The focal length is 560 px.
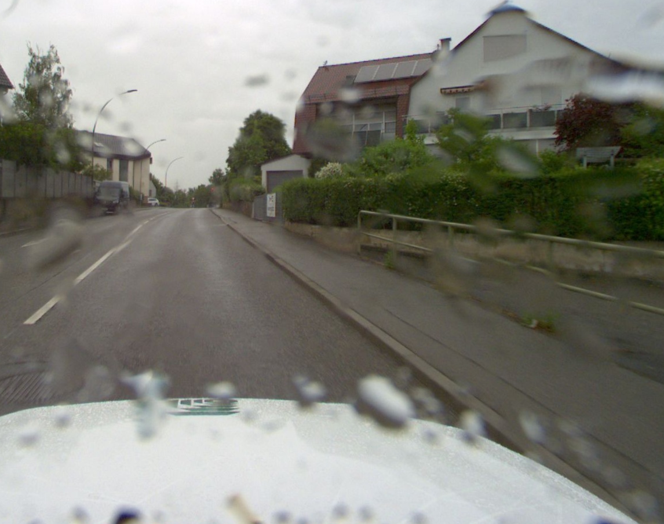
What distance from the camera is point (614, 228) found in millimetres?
12704

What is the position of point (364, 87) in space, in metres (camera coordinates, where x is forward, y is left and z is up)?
(36.59, -1.92, 11.02)

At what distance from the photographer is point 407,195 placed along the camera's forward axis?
46.5ft

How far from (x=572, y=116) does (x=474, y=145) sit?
3612mm

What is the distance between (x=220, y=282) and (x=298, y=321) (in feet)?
9.24

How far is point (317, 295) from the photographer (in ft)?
27.2

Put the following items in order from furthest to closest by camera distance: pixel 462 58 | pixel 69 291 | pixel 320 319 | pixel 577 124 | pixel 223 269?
pixel 462 58 > pixel 577 124 > pixel 223 269 > pixel 69 291 > pixel 320 319

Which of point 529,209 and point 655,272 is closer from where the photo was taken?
point 655,272

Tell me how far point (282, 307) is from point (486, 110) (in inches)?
1051

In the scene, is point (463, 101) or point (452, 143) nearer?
point (452, 143)

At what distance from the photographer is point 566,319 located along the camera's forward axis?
21.8 feet

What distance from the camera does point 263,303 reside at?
7.80m

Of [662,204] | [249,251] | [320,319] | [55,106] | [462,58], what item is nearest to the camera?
[320,319]

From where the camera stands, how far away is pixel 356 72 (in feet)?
126

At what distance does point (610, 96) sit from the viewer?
23189 millimetres

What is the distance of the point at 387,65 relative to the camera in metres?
37.8

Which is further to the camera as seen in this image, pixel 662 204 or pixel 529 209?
pixel 529 209

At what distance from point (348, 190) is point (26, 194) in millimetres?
19485

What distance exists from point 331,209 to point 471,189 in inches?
162

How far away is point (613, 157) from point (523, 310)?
18268 millimetres

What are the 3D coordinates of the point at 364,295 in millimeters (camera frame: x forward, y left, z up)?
(8186, -359, -429)

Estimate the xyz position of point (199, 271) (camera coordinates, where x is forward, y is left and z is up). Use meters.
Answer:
(10.61, 2.55, -0.21)

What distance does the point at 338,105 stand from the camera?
36.0 metres
